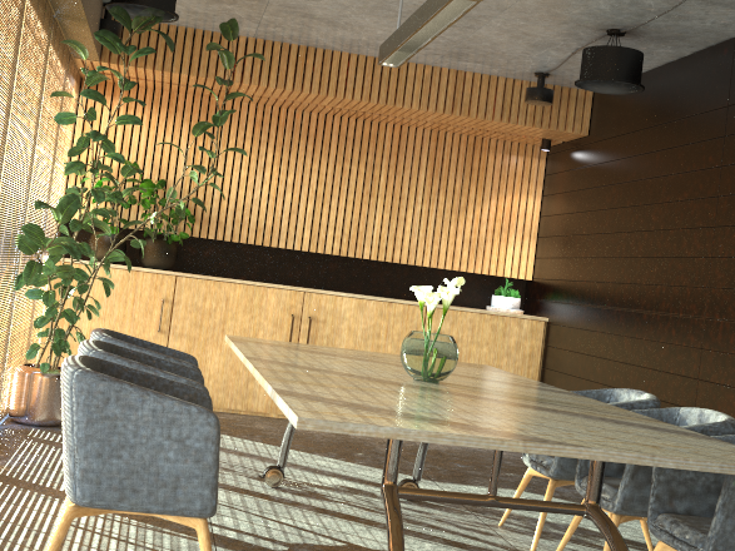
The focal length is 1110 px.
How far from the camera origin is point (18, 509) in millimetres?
5740

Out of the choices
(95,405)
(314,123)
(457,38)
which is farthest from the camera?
(314,123)

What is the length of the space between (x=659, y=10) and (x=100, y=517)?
16.2 ft

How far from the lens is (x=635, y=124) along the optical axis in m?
9.64

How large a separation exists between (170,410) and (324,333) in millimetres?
6611

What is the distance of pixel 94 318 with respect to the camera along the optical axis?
10.4 m

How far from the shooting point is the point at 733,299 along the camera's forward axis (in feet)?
25.2

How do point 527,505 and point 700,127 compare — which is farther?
point 700,127

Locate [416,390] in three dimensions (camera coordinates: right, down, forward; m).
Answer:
(0.22, 0.52, 5.04)

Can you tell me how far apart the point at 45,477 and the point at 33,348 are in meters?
2.00

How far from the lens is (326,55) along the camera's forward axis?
33.5 feet

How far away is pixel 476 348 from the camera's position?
11.1 metres

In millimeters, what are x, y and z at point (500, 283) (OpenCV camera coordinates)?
(1416, 84, 11932)

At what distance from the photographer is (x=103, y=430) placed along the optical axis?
13.6 ft

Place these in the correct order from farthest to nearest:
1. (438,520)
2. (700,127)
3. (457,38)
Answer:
(457,38), (700,127), (438,520)

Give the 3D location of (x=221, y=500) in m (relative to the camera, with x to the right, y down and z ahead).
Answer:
(-0.87, 1.33, 6.62)

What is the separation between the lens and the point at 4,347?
7.90 m

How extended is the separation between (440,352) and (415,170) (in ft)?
20.4

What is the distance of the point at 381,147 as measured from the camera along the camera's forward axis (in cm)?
1147

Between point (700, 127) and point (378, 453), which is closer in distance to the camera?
point (700, 127)

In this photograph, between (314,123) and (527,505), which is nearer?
(527,505)

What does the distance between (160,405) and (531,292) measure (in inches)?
315

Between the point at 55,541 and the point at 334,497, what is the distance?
3138 mm
